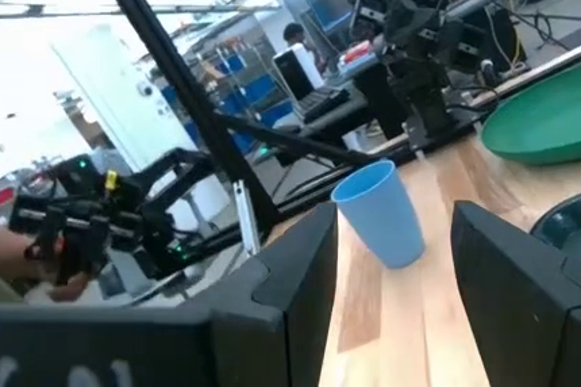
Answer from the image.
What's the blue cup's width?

approximately 6.7 centimetres

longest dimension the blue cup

approximately 12.4 centimetres

